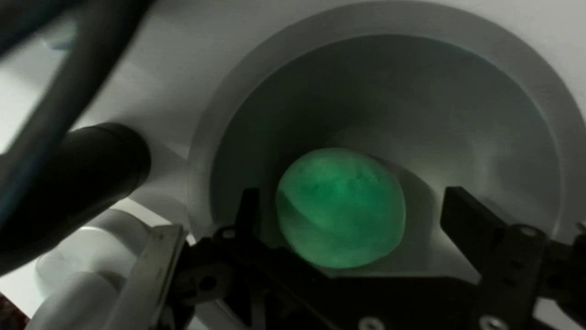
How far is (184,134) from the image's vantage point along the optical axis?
148 mm

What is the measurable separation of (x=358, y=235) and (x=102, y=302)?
115 millimetres

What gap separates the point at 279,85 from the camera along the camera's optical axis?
138mm

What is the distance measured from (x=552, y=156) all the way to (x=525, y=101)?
25mm

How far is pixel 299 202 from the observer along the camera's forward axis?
0.144 metres

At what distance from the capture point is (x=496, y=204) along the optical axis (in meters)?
0.148

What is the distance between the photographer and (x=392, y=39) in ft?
0.405

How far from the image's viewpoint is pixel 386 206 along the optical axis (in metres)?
0.140

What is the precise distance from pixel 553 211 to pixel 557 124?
0.116 feet

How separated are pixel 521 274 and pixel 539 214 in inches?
2.60

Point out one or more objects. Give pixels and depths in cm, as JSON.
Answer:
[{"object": "sponge", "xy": [341, 208], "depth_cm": 13.9}]

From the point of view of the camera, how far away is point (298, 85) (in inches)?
5.44

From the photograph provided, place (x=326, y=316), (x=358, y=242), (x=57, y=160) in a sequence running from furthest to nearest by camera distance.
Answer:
(x=358, y=242)
(x=57, y=160)
(x=326, y=316)

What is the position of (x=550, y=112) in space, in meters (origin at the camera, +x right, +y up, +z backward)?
(0.096, 0.019, -0.125)

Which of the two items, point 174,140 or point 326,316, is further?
point 174,140

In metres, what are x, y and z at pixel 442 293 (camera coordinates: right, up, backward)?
(0.039, -0.033, -0.086)

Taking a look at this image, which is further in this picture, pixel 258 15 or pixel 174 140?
pixel 174 140

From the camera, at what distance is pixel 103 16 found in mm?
127
